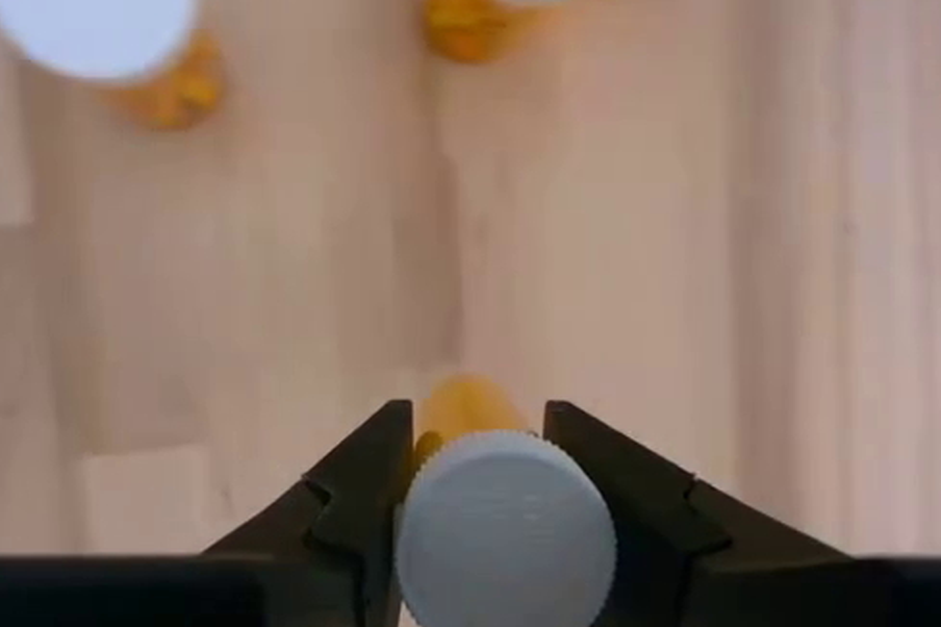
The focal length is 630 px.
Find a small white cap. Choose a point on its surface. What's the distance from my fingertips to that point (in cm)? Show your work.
Where the fingertips would meet: at (491, 423), depth ≈ 10.9 cm
Small white cap: at (505, 535), depth ≈ 7.2 cm
Forward = object depth - fingertip depth = 7.2 - 10.9 = -3.7 cm
Right of the fingertips ≈ -0.2 cm
Down from the fingertips ≈ 0.7 cm
Distance = sqrt(forward^2 + right^2 + down^2) = sqrt((-3.7)^2 + (-0.2)^2 + 0.7^2) = 3.8 cm
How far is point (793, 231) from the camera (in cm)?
24.8
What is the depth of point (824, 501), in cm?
25.9
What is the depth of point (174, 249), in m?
0.21
